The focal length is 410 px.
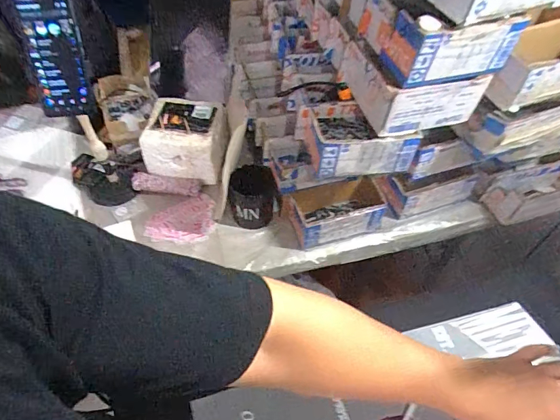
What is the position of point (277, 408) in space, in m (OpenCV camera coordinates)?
(-0.003, 0.229, 0.463)

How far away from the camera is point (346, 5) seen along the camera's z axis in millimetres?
648

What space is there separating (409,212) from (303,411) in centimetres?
47.8

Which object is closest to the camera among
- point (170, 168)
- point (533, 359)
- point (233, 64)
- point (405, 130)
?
point (533, 359)

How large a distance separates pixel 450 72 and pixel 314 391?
1.415 feet

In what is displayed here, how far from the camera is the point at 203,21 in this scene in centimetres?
128.9

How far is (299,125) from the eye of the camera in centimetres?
68.6

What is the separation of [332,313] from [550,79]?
1.656 ft

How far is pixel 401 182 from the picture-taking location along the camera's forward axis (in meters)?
0.830

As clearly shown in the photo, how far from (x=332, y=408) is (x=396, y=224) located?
1.391 feet

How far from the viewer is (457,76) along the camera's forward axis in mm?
552

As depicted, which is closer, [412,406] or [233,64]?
[412,406]

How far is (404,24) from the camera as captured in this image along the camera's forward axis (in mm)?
514

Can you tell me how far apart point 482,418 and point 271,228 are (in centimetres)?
46.8

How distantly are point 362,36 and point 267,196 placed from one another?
30.0 centimetres

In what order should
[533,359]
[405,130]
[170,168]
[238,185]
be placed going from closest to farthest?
1. [533,359]
2. [405,130]
3. [238,185]
4. [170,168]

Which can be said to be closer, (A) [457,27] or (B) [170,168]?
(A) [457,27]

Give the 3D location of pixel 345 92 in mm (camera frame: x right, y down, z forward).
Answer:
(104, -187, 665)

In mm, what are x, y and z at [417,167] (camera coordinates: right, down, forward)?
(244, -75, 741)

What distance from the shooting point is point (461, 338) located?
52.6 centimetres

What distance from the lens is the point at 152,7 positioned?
4.225 ft

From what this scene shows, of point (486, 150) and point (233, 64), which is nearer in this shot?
point (486, 150)

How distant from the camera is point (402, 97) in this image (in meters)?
0.554
